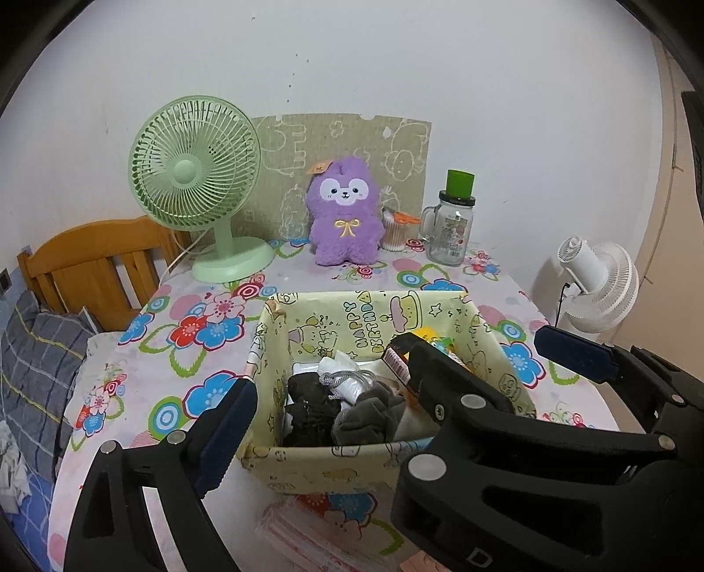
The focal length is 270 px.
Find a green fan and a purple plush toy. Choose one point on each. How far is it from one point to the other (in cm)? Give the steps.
Green fan: pixel (196, 155), depth ≈ 27.8 cm
Purple plush toy: pixel (343, 195), depth ≈ 46.3 cm
Difference across the image ≈ 19.3 cm
Depth difference = 46.3 - 27.8 = 18.5 cm
Straight-line distance = √(difference across the image² + depth difference²) = √(19.3² + 18.5²) = 26.7 cm
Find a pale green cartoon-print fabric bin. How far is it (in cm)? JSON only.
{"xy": [302, 328], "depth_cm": 25.8}
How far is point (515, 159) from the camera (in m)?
0.51
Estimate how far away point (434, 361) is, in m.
0.09
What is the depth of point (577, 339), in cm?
10.7
